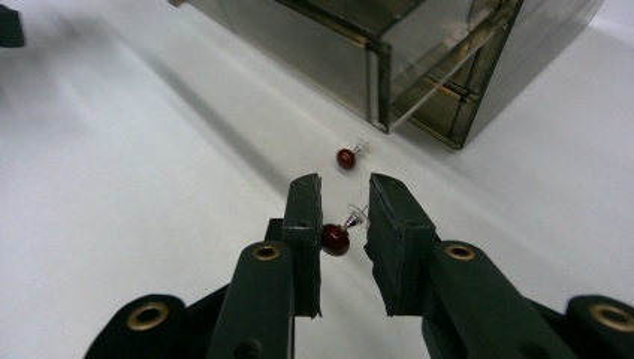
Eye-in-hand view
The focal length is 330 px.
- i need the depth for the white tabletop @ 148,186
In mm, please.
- Approx. 184mm
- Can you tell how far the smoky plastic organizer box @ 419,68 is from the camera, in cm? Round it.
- Approx. 9cm
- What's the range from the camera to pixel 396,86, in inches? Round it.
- Approx. 3in
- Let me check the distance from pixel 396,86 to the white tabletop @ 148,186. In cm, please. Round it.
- Approx. 16cm
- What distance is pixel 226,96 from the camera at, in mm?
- Approx. 216mm
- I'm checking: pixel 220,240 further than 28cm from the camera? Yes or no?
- No
